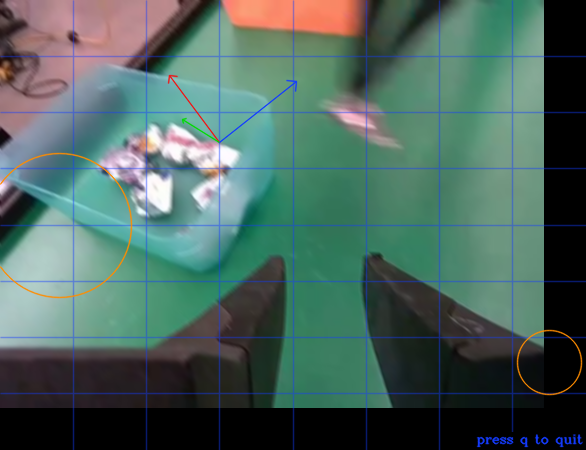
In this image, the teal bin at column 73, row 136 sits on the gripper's left.
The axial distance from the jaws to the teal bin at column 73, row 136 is 221 millimetres.
